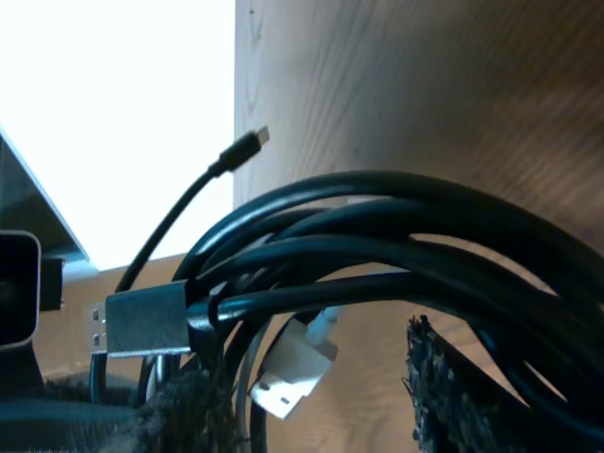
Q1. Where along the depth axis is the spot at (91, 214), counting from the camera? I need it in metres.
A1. approx. 0.855 m

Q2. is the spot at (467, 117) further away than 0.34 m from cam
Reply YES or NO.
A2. NO

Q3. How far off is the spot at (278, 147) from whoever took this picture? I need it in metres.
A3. approx. 0.479 m

